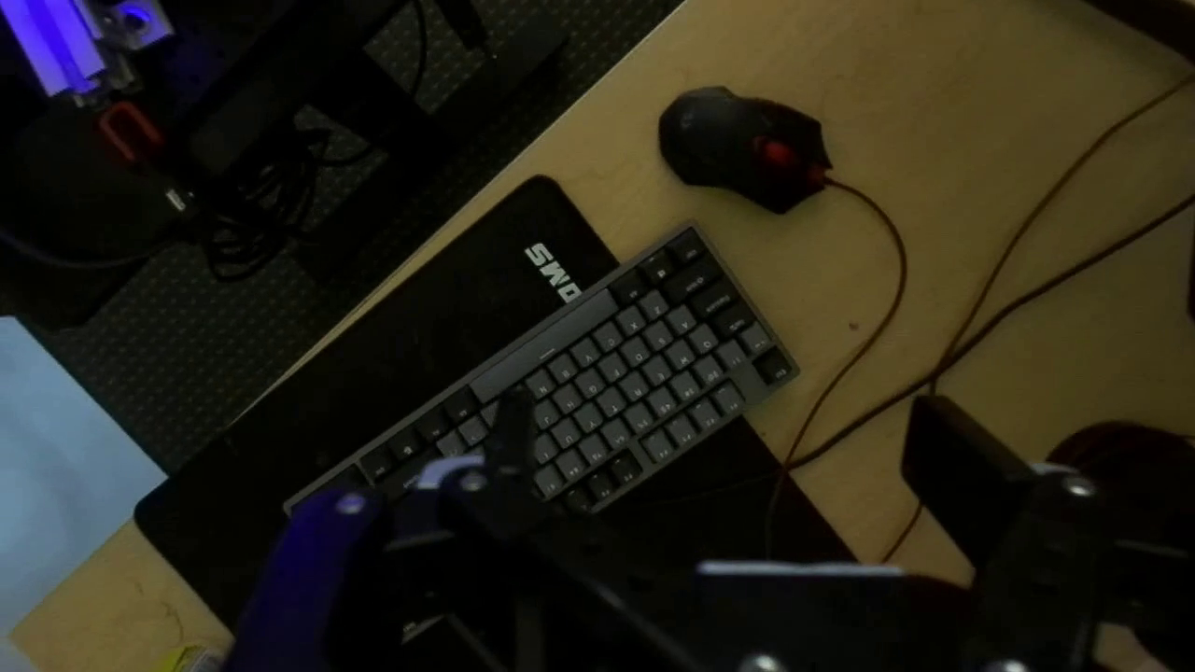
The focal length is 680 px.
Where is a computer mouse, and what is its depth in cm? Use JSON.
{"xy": [740, 143], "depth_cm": 45.8}
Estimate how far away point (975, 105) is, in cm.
48.6
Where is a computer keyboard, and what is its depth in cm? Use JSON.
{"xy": [649, 362], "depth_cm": 47.1}
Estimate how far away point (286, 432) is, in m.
0.510
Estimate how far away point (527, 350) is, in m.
0.477
